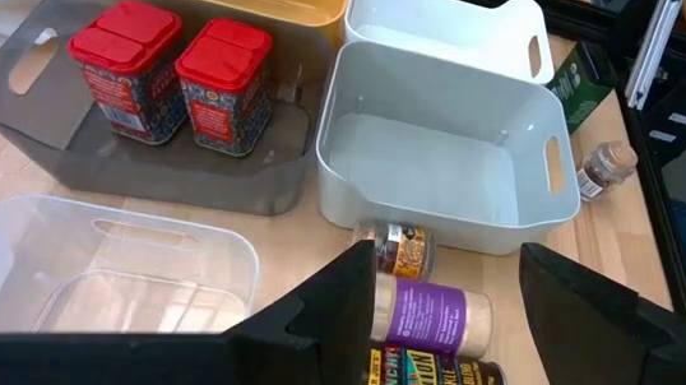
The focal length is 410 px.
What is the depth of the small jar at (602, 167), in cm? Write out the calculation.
Actual size ~ 3.8 cm
Edge pixels: (590, 153), (617, 185)
Apparent size = sqrt((617 - 590)**2 + (185 - 153)**2) = 42 px
Depth = focal length * actual size / apparent size = 410 * 3.8 / 42 = 37.1 cm
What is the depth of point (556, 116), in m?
0.35
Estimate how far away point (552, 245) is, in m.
0.37
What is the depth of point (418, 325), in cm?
25.9
